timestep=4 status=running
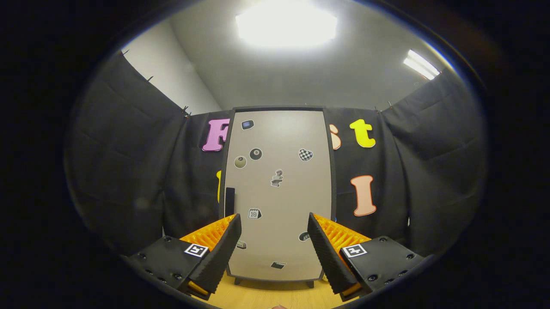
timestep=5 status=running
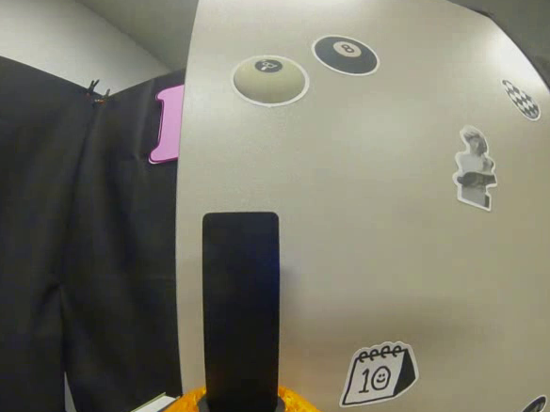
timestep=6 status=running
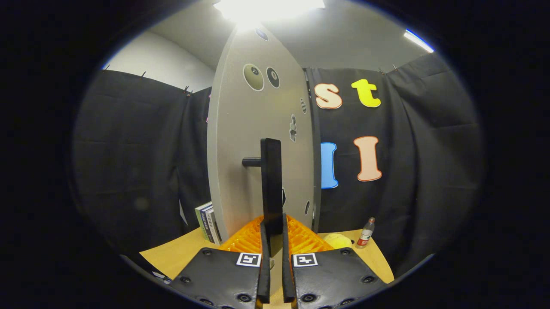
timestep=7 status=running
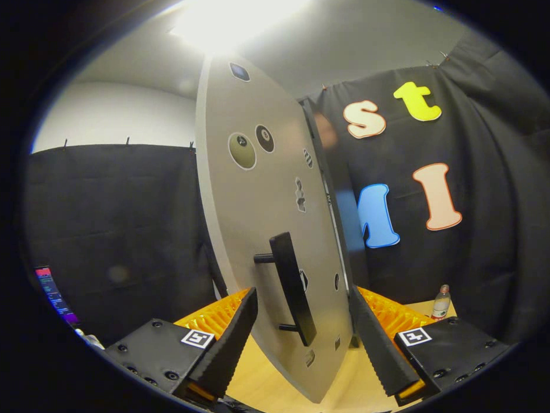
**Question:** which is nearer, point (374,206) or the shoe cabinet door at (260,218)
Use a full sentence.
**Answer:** Checking point (374,206) against the shoe cabinet door at (260,218), the one with less depth is the shoe cabinet door at (260,218).

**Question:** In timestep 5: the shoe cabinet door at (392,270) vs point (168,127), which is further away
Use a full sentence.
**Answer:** For the shoe cabinet door at (392,270) versus point (168,127), the deeper object is point (168,127).

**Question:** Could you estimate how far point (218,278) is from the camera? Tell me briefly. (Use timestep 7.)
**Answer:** The depth of point (218,278) is 45.4 inches.

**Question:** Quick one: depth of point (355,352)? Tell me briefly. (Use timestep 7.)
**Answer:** From the lens, point (355,352) is about 16.4 inches away.

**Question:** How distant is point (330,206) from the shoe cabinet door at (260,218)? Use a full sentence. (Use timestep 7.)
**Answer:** The vector from the shoe cabinet door at (260,218) to point (330,206) has a length of 11.5 inches.

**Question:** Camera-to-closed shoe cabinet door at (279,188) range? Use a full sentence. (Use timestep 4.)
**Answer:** In camera coordinates, the closed shoe cabinet door at (279,188) has a depth of 16.4 inches.

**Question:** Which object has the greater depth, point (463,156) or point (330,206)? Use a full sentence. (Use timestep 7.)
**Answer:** Between point (463,156) and point (330,206), the object deeper in the scene is point (463,156).

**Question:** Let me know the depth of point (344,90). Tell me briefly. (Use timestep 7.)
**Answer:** The image puts point (344,90) at a depth of 33.8 inches.

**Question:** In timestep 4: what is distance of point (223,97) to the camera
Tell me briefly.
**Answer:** The z-distance from the camera to point (223,97) is 76.6 inches.

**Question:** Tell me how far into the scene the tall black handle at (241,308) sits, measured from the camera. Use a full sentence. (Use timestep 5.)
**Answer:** The distance from the camera to the tall black handle at (241,308) is 4.7 inches.

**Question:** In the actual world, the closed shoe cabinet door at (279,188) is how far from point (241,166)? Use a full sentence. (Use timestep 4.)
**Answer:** In the real scene, the closed shoe cabinet door at (279,188) and point (241,166) are separated by 5.7 inches, point to point.

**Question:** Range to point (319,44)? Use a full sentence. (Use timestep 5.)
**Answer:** Seen from the camera, point (319,44) lies at a depth of 7.7 inches.

